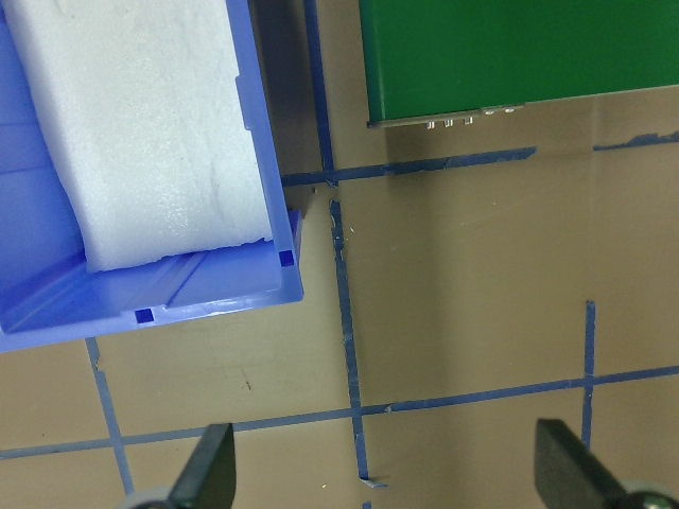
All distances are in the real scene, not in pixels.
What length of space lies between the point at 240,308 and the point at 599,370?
392 millimetres

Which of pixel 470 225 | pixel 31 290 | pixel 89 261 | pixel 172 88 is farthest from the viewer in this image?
pixel 470 225

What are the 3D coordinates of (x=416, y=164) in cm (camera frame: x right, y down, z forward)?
(6.0, -8.0, 43.2)

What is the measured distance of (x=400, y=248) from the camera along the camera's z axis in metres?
0.455

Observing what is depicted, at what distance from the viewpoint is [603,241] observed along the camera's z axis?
0.465 meters

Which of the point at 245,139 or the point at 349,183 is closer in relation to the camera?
the point at 245,139

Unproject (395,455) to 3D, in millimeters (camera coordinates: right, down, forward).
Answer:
(50, 211, 523)

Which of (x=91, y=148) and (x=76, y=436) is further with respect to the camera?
(x=76, y=436)

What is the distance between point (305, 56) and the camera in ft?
1.309

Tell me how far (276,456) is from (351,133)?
335mm

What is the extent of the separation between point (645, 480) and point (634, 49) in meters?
0.475

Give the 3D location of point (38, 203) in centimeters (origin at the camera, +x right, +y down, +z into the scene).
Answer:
(-23.2, -4.0, 37.0)

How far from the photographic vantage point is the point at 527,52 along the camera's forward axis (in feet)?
1.131

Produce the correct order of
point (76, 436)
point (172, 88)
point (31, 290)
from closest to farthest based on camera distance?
point (31, 290) < point (172, 88) < point (76, 436)

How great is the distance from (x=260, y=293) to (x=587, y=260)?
32.6 centimetres

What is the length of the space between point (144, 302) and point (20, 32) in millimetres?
228

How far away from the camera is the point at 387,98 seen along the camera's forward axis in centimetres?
34.9

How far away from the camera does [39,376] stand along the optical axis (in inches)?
18.46

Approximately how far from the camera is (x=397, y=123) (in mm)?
355

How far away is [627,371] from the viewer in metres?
0.512

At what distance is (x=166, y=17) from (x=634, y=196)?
42.6 cm

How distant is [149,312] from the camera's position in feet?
1.012
